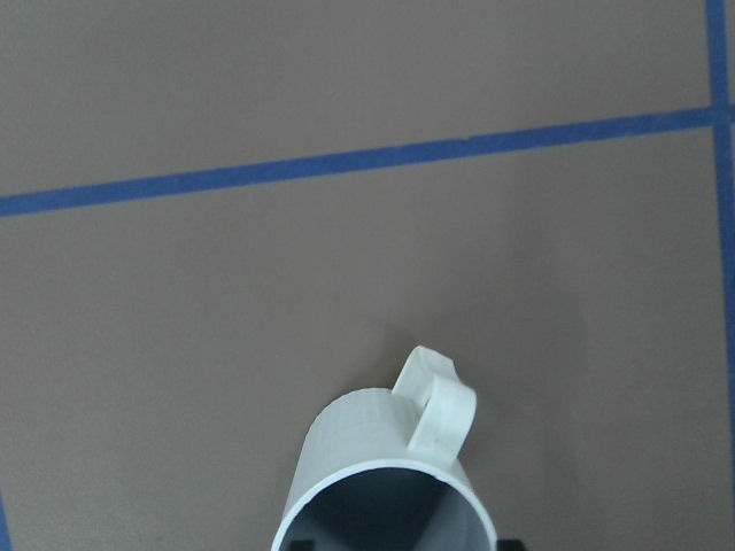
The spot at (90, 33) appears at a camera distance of 0.259 meters.
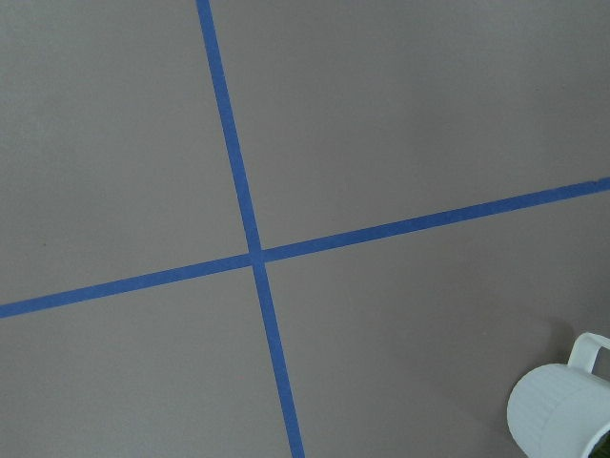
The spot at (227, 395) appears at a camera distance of 0.340 meters.
